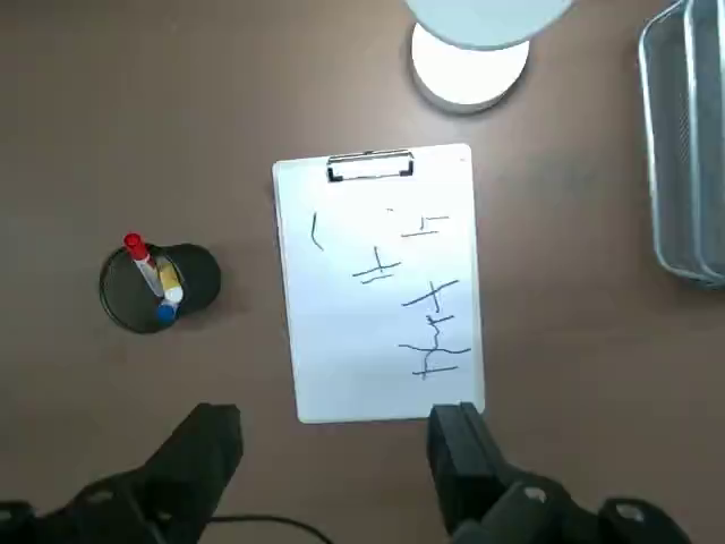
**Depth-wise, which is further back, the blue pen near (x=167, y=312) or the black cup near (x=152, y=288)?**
black cup

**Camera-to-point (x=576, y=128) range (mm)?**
468

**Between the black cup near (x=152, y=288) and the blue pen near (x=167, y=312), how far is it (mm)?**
108

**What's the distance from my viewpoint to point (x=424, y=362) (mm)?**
506

